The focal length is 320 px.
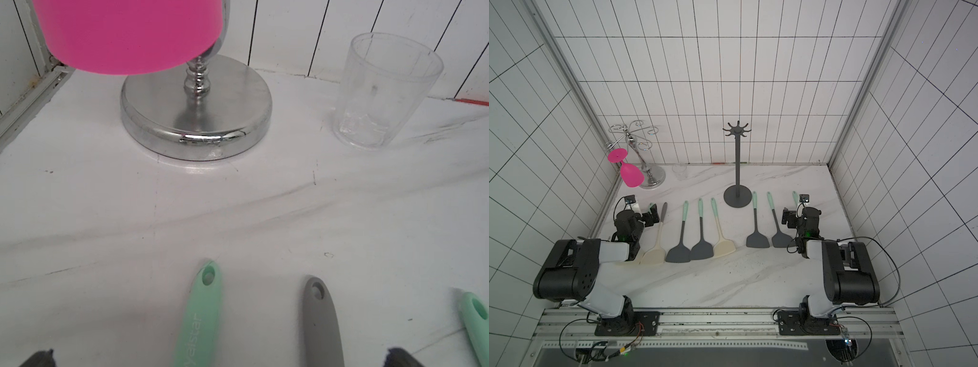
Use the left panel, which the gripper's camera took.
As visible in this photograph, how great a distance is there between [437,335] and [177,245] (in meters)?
0.162

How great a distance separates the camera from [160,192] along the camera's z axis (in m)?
0.237

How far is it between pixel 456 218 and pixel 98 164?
0.921ft

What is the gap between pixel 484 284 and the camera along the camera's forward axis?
0.229m

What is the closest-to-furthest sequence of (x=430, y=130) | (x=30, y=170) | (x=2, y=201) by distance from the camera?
1. (x=2, y=201)
2. (x=30, y=170)
3. (x=430, y=130)

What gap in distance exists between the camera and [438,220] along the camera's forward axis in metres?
0.261

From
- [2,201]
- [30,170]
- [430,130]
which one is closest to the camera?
[2,201]

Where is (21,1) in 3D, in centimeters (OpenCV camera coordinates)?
(-26.5, -20.2, 35.6)

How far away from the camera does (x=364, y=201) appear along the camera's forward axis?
26.2cm

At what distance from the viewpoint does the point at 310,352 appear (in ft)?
0.579

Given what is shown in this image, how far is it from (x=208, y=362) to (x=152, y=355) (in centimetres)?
3.0

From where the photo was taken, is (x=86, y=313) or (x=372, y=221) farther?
(x=372, y=221)

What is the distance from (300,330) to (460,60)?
1.278ft

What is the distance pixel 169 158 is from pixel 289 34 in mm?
245

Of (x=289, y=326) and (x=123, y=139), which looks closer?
(x=289, y=326)

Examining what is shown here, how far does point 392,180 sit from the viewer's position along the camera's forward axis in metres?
0.283

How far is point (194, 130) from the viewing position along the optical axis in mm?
266

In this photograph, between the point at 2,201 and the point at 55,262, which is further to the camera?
the point at 2,201

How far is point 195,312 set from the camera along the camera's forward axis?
0.588ft

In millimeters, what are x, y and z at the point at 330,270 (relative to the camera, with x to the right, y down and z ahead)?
(54, 53, 216)

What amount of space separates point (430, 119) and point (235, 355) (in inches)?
11.77

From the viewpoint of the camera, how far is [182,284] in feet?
0.630

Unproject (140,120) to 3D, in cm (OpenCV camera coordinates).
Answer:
(-8.9, -5.0, 26.6)
